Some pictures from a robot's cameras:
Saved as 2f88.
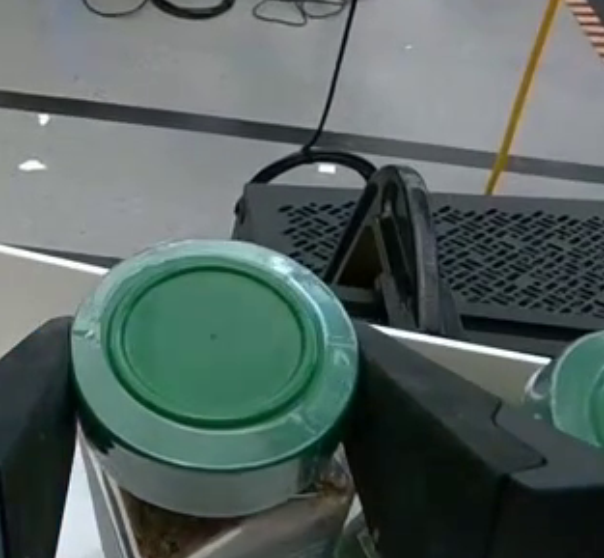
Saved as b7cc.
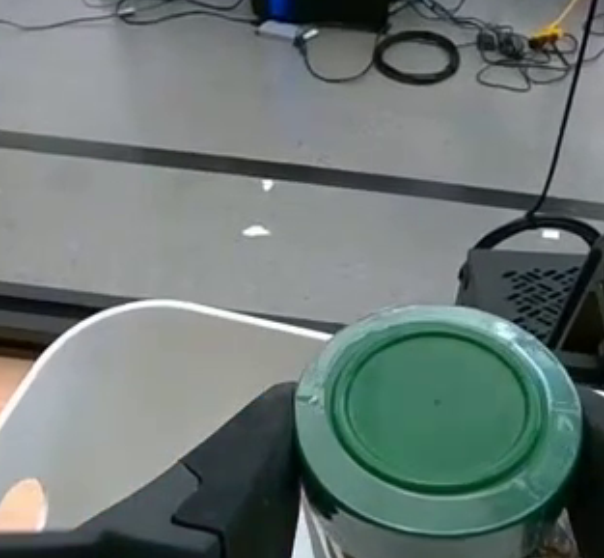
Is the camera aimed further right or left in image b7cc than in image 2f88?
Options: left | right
left

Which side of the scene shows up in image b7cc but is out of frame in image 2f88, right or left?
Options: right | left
left

